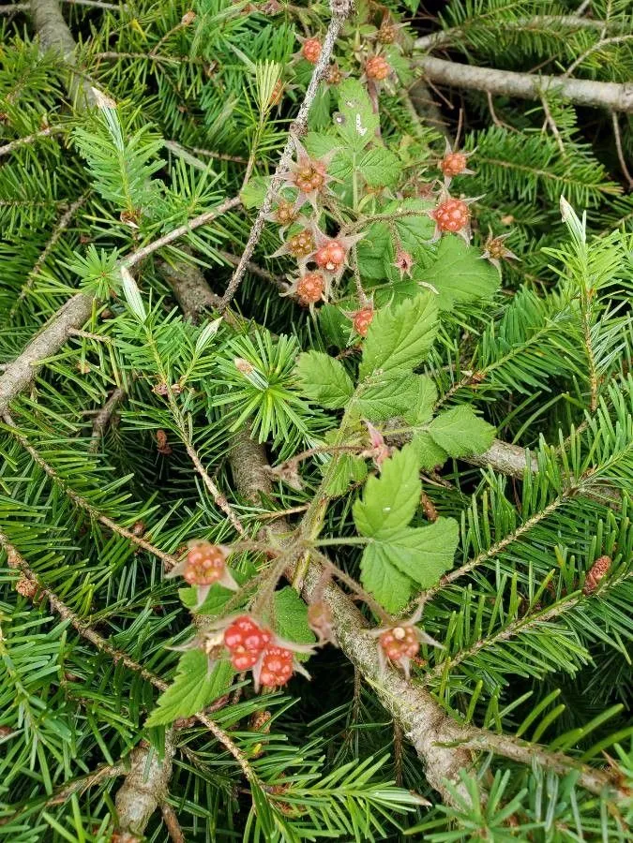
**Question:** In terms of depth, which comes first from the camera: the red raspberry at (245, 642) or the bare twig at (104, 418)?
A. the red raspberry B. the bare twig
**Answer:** A

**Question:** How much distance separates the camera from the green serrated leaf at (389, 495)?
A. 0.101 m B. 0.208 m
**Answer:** B

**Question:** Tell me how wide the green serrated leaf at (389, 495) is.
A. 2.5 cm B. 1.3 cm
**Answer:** B

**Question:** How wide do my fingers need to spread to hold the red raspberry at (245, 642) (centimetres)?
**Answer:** 1.1 cm.

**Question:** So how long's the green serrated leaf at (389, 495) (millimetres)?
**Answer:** 22 mm.

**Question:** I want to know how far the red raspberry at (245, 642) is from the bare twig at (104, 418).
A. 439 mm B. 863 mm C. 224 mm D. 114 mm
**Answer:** D

